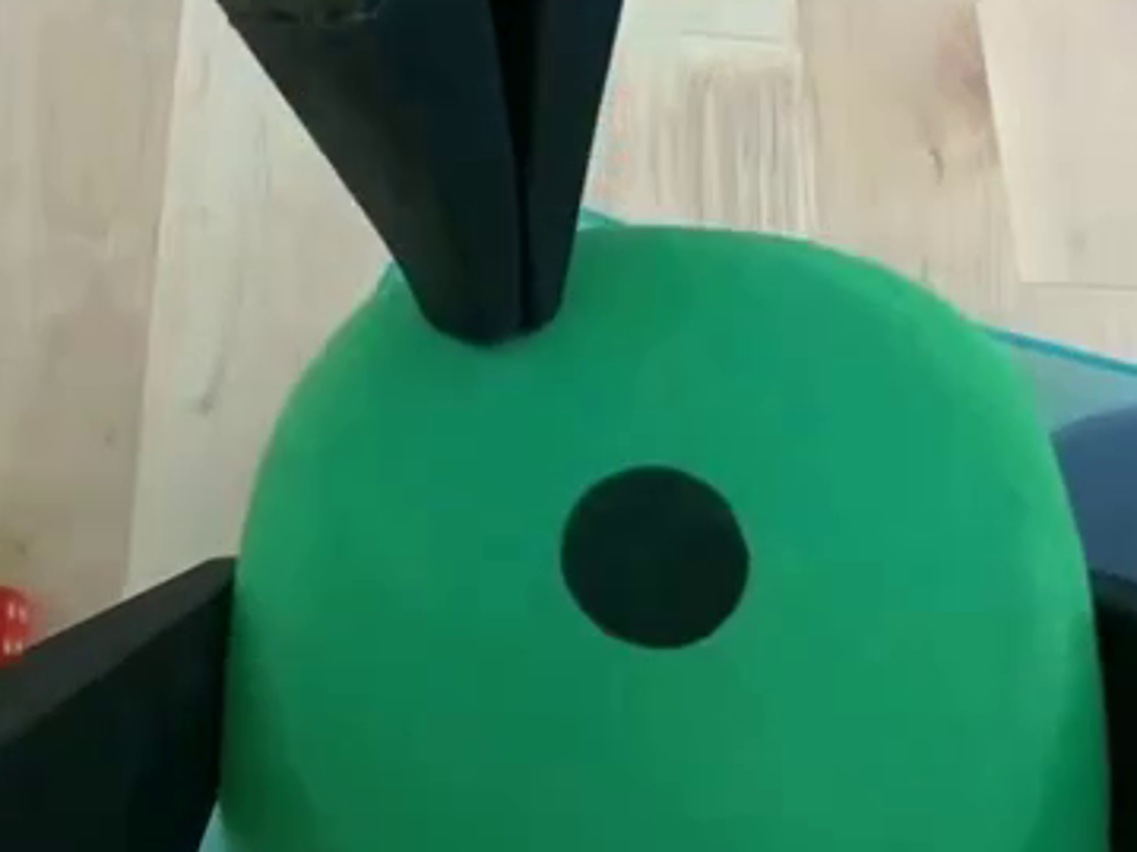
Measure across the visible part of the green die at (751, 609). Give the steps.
Actual size ≈ 7.1 cm
Opposite edges: (232, 609), (1091, 609)
Apparent size = 1091 − 232 = 859 px
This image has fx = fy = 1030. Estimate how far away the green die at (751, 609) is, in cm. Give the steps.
Distance = focal length × actual size / apparent size = 1030 × 7.1 / 859 = 8.5 cm
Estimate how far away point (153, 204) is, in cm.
21.2
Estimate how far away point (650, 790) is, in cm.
7.7
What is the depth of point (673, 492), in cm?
8.3
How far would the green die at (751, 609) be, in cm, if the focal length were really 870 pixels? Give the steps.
Distance = focal length × actual size / apparent size = 870 × 7.1 / 859 = 7.2 cm
